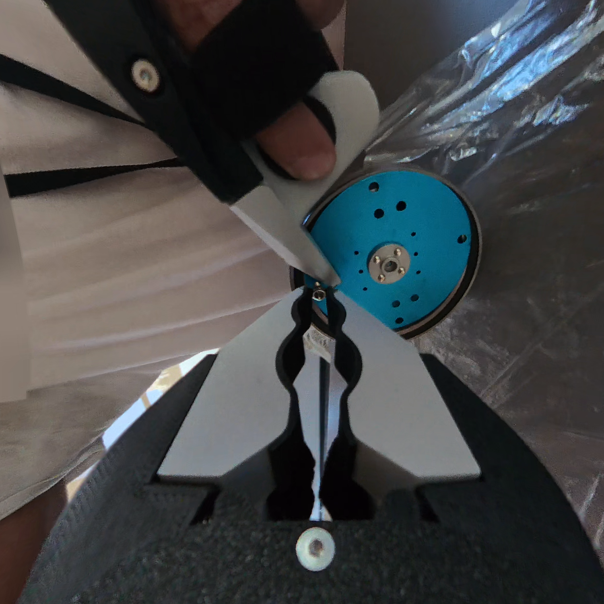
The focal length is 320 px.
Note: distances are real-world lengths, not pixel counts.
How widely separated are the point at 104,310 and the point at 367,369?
262mm

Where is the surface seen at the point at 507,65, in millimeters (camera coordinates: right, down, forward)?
(84, -95, 134)

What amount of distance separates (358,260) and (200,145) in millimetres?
82

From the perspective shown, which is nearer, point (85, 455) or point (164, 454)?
point (164, 454)

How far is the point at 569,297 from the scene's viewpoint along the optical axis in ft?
0.415

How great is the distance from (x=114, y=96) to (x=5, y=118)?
6.7cm

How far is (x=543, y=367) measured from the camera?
0.464 ft

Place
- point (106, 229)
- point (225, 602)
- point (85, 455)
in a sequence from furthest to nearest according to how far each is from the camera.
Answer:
1. point (85, 455)
2. point (106, 229)
3. point (225, 602)

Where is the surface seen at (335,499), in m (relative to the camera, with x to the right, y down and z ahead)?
(0.032, 0.182, 0.282)

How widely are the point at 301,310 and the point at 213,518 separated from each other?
2.93 inches

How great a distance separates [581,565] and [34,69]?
31.4 cm

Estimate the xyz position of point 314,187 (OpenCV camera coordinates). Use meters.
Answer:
(0.005, -0.041, 0.120)

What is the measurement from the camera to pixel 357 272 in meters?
0.153

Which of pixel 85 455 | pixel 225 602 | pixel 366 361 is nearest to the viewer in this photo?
pixel 225 602

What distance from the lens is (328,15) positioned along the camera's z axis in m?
0.106

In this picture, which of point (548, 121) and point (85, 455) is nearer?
point (548, 121)

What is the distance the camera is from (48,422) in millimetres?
268

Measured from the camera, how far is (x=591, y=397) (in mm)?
125

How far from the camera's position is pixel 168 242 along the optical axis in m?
0.272

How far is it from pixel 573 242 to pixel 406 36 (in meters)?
0.137

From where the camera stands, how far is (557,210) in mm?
125

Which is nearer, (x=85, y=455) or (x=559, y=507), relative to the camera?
(x=559, y=507)

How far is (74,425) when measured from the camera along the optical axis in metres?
0.281
